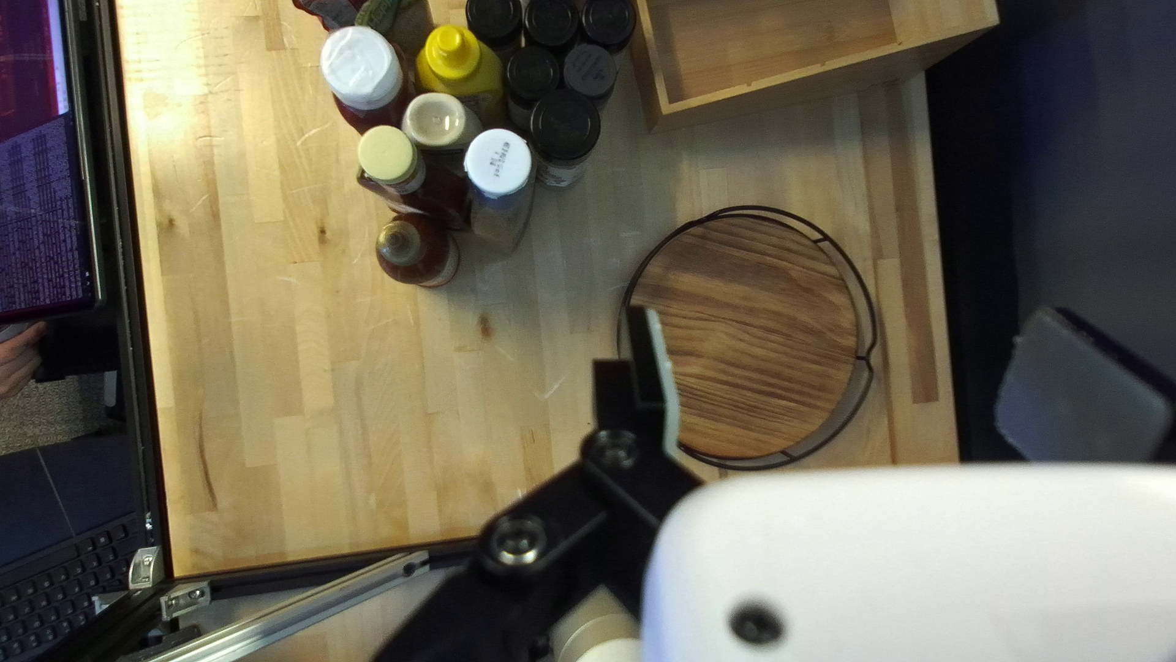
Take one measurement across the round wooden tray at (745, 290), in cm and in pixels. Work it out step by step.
Real span ≈ 22.7 cm
Edges: (713, 219), (793, 445)
Span in pixels = √((793 - 713)² + (445 - 219)²) = 240 px
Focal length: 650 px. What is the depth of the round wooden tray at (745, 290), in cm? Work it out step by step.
Distance = focal length · real span / span in pixels = 650 · 22.7 / 240 = 61.5 cm
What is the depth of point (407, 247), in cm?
45.7
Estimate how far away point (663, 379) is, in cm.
11.7
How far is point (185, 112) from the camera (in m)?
0.591
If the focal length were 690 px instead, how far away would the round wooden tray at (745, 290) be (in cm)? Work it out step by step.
Distance = focal length · real span / span in pixels = 690 · 22.7 / 240 = 65.3 cm
